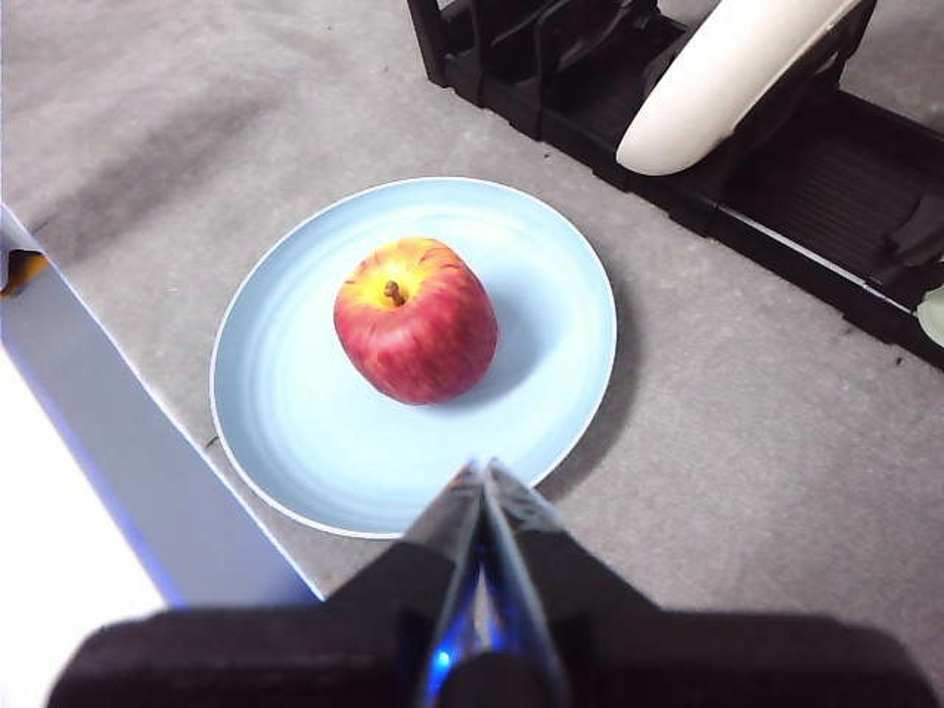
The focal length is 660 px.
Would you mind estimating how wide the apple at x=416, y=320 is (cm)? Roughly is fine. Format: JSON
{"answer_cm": 7}
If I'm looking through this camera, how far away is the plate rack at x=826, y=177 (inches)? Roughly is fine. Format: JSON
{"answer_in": 14}
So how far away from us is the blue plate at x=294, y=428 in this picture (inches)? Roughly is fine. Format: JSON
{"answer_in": 13}
